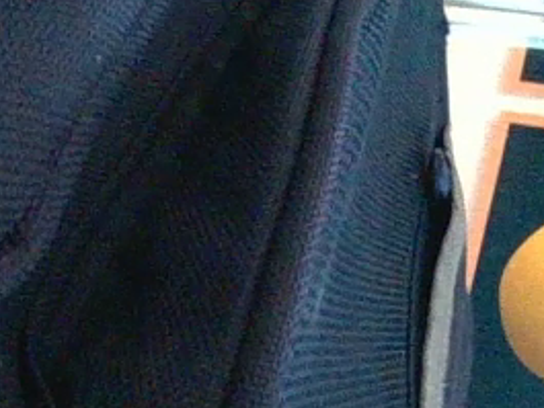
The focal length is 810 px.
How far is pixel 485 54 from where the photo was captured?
2.796 ft

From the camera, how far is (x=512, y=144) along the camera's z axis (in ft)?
2.713

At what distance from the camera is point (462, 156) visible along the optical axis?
83.5cm

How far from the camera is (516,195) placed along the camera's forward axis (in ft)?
2.673

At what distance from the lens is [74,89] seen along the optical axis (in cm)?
9.4

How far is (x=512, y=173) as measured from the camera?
821mm

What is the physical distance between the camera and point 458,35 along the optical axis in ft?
2.813

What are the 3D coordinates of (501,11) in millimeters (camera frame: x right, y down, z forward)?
(220, -186, 835)

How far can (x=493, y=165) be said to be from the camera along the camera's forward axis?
2.710 feet

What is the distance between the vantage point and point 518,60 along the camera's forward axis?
84.4cm
